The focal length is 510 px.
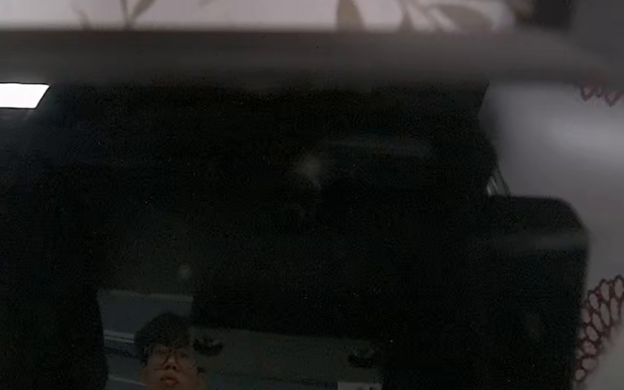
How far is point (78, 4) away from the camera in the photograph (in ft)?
0.213

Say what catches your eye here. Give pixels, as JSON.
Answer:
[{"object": "dark phone", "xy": [207, 200]}]

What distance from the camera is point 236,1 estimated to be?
0.070m

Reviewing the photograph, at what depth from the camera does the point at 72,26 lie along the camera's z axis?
66 millimetres

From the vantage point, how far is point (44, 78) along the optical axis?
2.62 inches

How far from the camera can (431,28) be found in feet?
0.255
